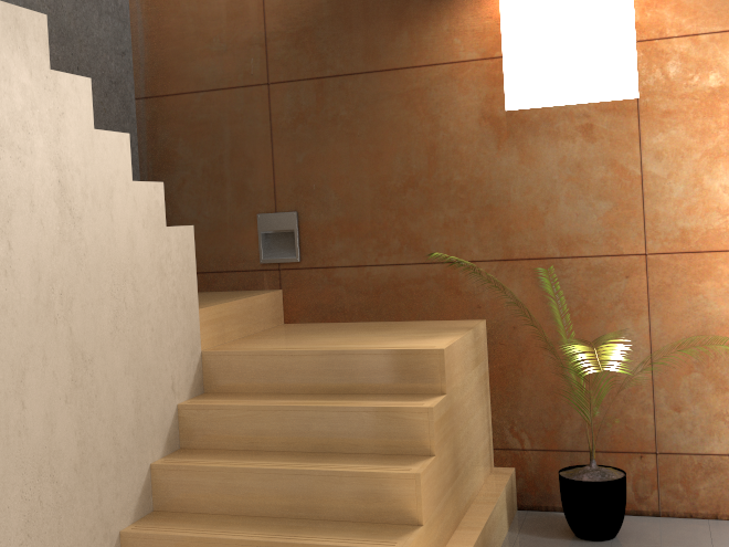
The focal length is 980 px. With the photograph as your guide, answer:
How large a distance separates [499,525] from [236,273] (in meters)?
1.87

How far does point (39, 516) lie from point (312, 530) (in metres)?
0.93

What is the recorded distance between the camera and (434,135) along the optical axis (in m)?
4.84

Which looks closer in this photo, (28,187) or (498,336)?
(28,187)

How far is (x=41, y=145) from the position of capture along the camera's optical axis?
3089mm

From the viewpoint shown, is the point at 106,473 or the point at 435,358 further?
the point at 435,358

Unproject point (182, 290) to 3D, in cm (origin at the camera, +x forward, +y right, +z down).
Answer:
(402, -75, 7)

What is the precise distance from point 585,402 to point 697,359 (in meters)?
0.64

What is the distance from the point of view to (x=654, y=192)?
4.58 m

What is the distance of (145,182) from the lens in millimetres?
3743

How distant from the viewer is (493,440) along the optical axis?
191 inches

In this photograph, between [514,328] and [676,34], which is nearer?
[676,34]

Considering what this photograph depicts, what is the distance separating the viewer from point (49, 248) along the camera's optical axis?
3114 millimetres

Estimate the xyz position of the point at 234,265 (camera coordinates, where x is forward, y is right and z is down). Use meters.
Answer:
(5.18, -0.69, -0.04)

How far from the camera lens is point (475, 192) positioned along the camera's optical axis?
4802 mm

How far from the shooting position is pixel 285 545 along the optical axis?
3.30 m

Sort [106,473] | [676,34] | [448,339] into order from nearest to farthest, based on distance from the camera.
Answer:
[106,473] → [448,339] → [676,34]

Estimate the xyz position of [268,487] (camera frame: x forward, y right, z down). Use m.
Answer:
(3.58, -0.35, 0.78)

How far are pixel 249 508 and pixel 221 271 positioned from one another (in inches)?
73.1

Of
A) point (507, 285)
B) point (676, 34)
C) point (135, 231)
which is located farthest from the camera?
point (507, 285)

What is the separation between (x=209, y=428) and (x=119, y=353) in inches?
22.6

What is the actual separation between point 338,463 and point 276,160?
1986mm

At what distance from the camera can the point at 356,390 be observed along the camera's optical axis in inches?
157
